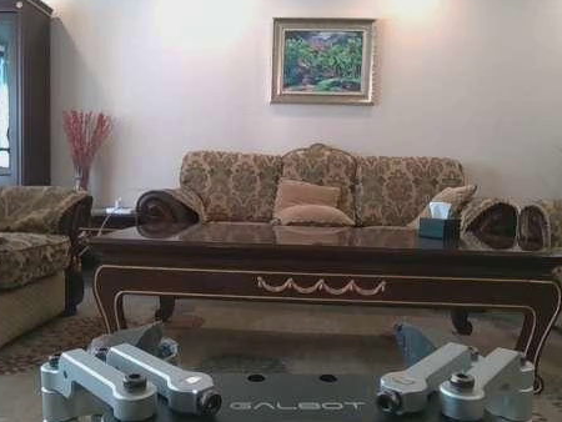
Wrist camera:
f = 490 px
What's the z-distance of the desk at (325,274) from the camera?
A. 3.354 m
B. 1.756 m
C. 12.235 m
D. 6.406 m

B

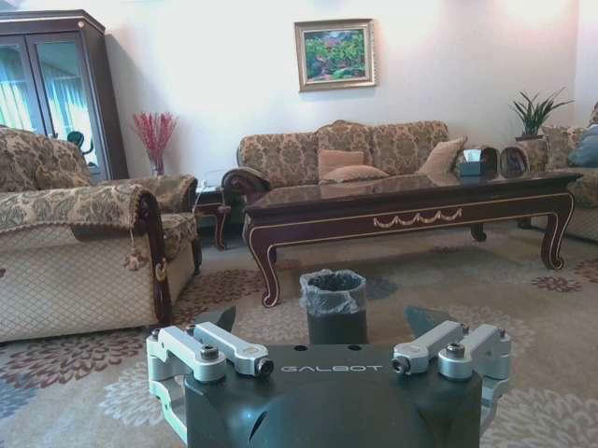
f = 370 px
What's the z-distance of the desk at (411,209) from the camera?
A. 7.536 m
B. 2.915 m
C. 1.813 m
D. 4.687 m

C

